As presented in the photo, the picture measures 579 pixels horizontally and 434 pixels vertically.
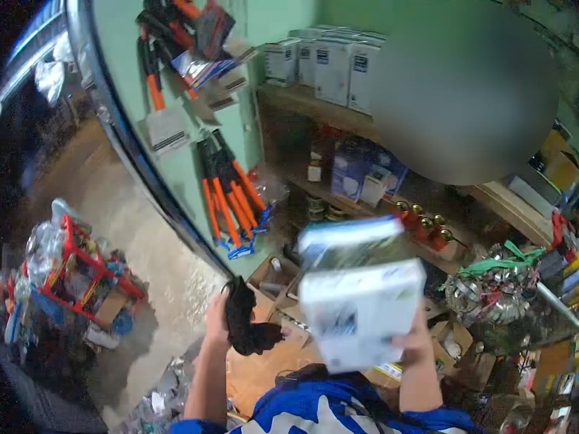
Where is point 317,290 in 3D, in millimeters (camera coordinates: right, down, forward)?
(27, 72, 209)

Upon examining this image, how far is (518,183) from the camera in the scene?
332mm

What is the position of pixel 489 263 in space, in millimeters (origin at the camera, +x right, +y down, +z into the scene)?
(565, 132, 434)

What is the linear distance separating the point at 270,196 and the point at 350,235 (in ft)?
2.54

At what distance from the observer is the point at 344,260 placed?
0.23 metres

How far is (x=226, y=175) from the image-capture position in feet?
2.26

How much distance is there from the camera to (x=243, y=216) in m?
0.88

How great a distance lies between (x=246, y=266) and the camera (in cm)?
111.7

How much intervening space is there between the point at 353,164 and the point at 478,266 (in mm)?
524

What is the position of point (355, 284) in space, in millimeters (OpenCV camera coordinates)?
(64, 65, 202)

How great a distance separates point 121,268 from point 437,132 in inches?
90.19

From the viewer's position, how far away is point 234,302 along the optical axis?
1.270ft

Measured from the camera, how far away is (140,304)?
1.48 m

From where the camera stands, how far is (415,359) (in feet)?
0.92

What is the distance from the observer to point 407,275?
193 millimetres
